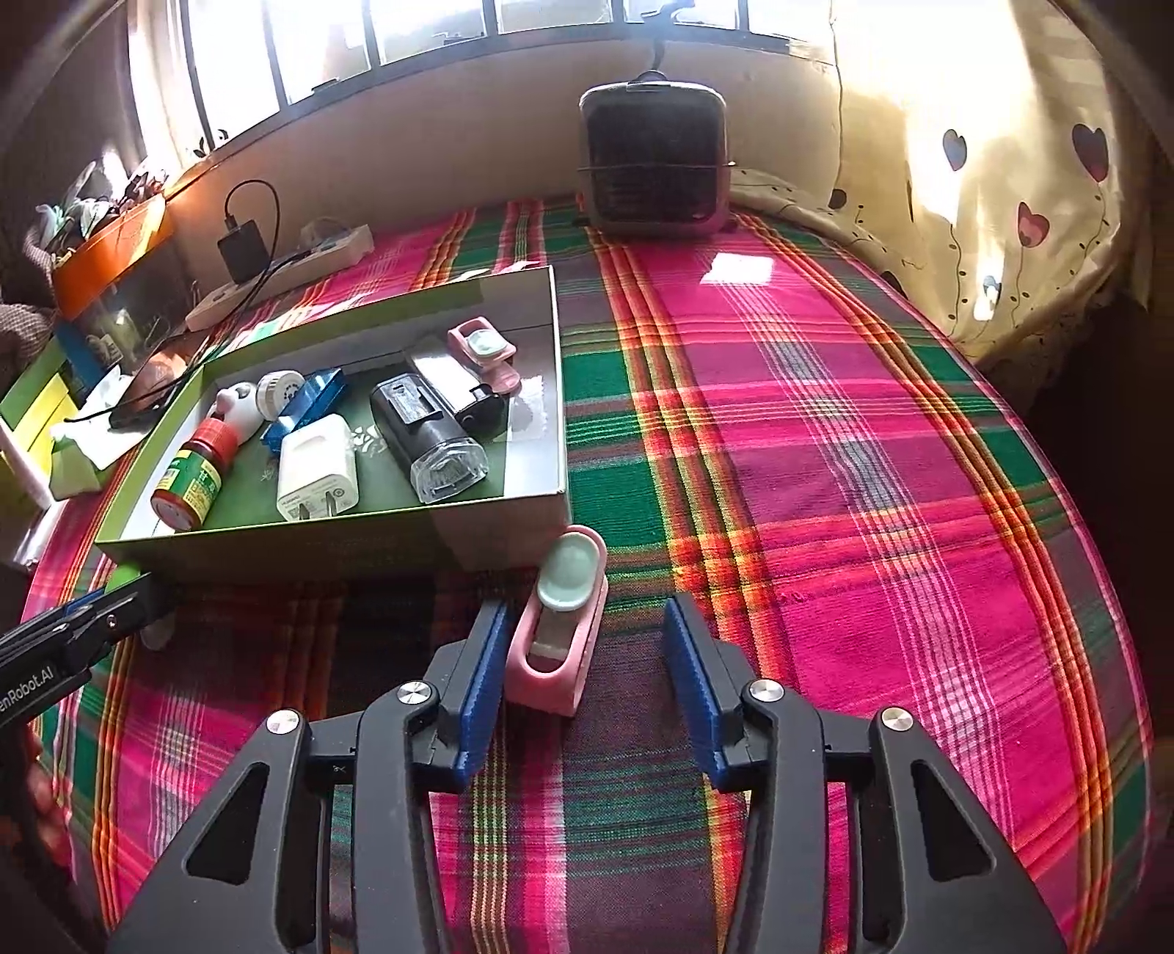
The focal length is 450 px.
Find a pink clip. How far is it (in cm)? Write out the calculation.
Location: (552, 643)
Edge pixels: (525, 608), (598, 628)
Size in pixels = √((598 - 525)² + (628 - 608)²) = 76 px
Actual size ≈ 2.0 cm
Depth = focal length · actual size / size in pixels = 450 · 2.0 / 76 = 11.8 cm
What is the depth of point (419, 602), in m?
0.138
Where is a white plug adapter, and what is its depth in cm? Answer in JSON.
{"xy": [315, 475], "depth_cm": 14.8}
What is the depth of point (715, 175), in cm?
26.5
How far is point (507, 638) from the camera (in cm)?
10.9
